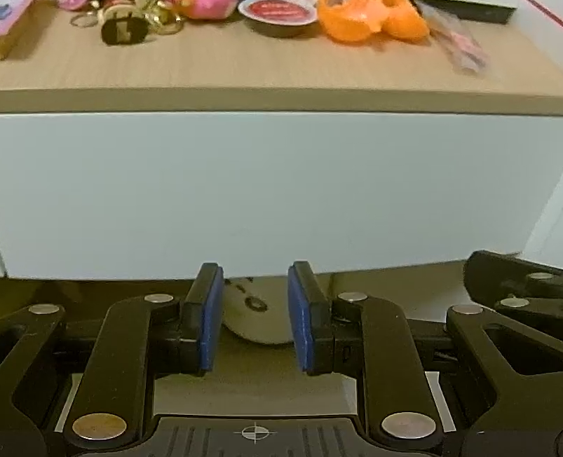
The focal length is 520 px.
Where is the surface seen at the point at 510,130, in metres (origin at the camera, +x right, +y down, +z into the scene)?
(0.175, -0.068, 0.366)

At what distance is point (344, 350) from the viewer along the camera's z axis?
0.099m

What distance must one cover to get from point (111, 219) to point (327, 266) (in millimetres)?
180

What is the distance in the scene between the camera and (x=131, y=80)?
300mm

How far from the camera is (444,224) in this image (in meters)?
0.428

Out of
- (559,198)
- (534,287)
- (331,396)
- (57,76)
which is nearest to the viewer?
(534,287)

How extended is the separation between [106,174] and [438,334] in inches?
11.37

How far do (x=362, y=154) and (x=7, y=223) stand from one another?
26.6 cm

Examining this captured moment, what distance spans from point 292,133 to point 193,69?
77 millimetres

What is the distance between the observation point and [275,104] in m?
0.319

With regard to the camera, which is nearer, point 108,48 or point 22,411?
point 22,411

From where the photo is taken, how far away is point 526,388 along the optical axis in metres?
0.068

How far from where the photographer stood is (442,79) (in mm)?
345

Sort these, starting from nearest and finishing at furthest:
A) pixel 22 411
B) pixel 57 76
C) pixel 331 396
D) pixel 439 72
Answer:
pixel 22 411 → pixel 57 76 → pixel 439 72 → pixel 331 396

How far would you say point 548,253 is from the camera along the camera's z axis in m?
0.441

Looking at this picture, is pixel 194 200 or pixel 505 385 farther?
pixel 194 200

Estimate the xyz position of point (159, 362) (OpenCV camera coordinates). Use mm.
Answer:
(-22, 26, 95)

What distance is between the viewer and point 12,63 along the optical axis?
0.300m

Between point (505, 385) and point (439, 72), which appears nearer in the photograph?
point (505, 385)

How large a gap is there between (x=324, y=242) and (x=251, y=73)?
0.156 metres

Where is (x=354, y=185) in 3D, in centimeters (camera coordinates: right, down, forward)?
(5.3, -3.1, 37.7)

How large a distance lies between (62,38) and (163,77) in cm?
9.6

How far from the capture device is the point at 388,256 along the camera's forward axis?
0.444m
